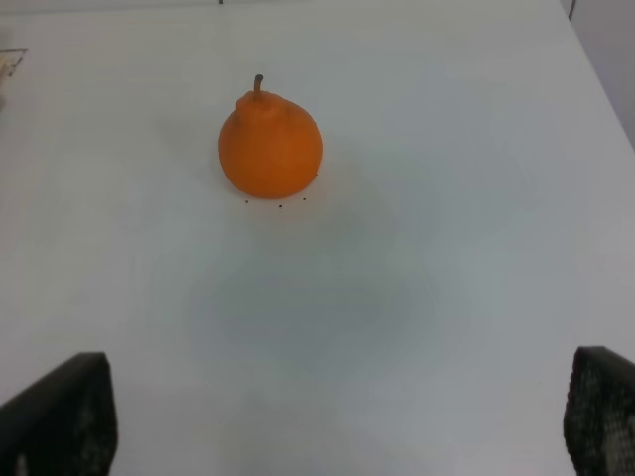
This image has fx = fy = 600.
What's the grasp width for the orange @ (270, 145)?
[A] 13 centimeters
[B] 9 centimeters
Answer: [B] 9 centimeters
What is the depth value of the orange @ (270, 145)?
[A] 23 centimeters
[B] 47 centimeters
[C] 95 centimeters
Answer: [B] 47 centimeters
